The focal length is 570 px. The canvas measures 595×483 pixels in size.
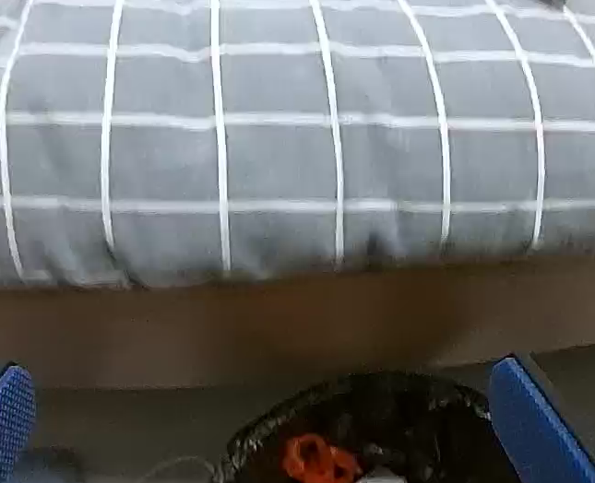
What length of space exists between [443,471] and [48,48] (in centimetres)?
46.0

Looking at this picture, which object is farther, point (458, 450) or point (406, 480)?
point (406, 480)

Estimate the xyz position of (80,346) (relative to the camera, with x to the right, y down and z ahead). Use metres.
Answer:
(-0.140, 0.069, 0.346)

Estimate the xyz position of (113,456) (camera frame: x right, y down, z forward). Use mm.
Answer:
(-217, 263, 627)

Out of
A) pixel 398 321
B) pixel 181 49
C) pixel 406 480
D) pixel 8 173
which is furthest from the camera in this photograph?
pixel 406 480

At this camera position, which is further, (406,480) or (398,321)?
(406,480)

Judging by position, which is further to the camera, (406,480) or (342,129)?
(406,480)

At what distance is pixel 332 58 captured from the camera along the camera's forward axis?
0.799 feet

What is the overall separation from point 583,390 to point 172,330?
1.998 feet

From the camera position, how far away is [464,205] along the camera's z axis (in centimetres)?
24.2

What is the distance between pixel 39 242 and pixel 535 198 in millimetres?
224

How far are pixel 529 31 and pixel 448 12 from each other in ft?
0.14

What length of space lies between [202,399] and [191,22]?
1.721 ft

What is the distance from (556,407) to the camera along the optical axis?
90 millimetres

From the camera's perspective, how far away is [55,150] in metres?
0.22

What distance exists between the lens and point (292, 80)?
239 millimetres

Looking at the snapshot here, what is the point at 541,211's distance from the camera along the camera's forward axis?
0.25 m

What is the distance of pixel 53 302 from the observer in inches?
11.54

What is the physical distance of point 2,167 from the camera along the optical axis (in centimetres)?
21.9

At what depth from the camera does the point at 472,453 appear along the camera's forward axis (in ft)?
1.46

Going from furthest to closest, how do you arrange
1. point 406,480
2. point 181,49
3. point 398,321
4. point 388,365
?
point 406,480, point 388,365, point 398,321, point 181,49

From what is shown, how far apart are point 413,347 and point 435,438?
4.39 inches

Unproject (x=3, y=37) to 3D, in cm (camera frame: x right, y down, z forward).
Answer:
(-14.5, -10.1, 24.2)
